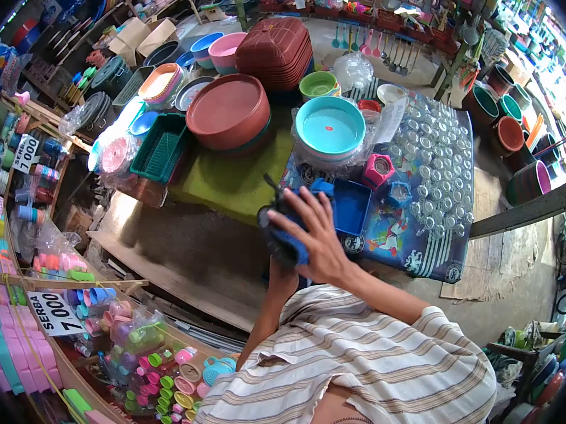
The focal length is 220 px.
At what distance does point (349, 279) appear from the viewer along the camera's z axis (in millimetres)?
359

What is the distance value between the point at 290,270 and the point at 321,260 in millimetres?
84

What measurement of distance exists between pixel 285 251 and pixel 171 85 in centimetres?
139.4

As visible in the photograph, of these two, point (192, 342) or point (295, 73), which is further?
point (295, 73)

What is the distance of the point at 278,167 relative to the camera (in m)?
1.049

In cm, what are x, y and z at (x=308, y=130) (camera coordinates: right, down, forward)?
(11.0, -35.8, 90.9)

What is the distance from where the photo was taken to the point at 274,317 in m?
0.418

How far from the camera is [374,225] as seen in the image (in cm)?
94.3

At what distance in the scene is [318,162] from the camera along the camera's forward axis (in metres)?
0.898

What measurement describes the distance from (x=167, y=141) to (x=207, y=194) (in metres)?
0.445

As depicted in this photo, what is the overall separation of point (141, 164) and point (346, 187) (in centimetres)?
113.4

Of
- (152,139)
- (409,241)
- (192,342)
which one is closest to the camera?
(192,342)

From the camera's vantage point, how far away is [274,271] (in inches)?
16.27

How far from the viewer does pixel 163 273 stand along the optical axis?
1.531 m

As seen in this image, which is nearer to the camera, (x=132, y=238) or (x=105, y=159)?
(x=105, y=159)

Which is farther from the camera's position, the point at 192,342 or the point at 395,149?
the point at 395,149

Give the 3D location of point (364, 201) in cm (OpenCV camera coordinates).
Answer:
(35.6, -4.4, 91.4)

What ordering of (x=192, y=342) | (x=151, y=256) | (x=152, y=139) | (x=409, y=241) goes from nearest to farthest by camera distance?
(x=192, y=342) < (x=409, y=241) < (x=152, y=139) < (x=151, y=256)

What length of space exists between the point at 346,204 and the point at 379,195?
6.78 inches

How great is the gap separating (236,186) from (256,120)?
0.337m

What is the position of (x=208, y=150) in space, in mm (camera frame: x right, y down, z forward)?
(-419, -344, 1152)

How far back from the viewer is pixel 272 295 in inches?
16.22

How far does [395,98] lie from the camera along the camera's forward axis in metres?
1.103
